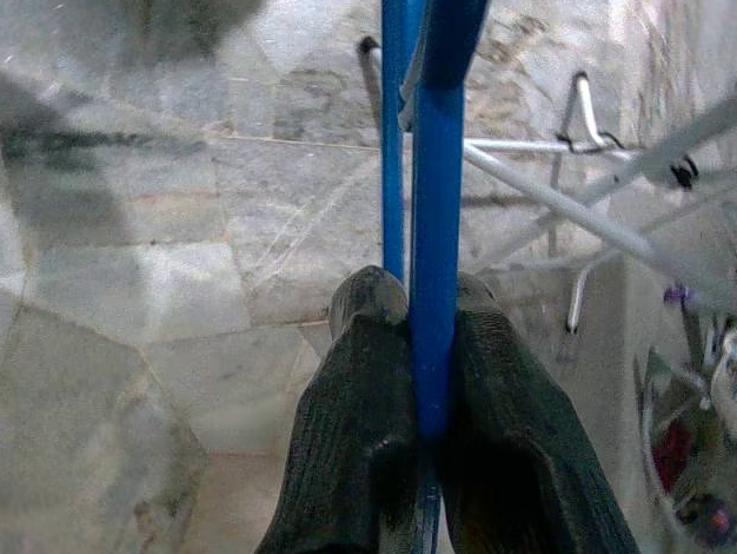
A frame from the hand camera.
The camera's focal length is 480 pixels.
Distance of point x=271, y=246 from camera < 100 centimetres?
Yes

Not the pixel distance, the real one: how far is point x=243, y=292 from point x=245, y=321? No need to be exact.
approx 5 centimetres

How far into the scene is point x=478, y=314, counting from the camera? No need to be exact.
About 7 centimetres from the camera.

